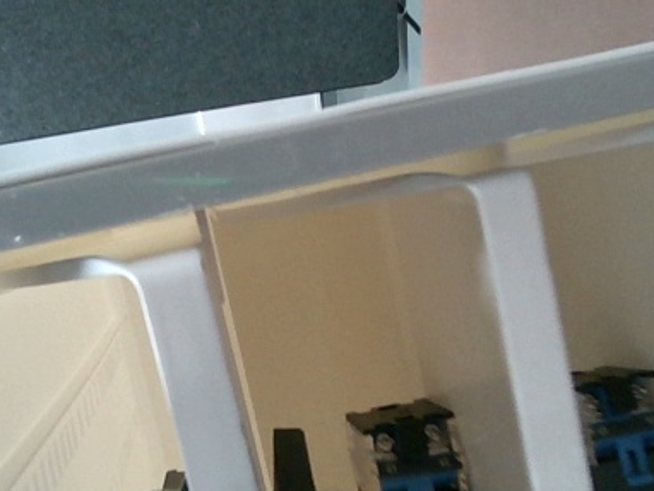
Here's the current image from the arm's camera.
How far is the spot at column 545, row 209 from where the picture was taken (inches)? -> 9.8in
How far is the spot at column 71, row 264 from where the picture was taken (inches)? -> 4.8in
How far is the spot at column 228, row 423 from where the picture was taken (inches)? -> 4.8in
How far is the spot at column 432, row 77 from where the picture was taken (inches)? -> 22.8in
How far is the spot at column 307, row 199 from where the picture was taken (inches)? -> 5.0in
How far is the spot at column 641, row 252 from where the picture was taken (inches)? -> 8.0in
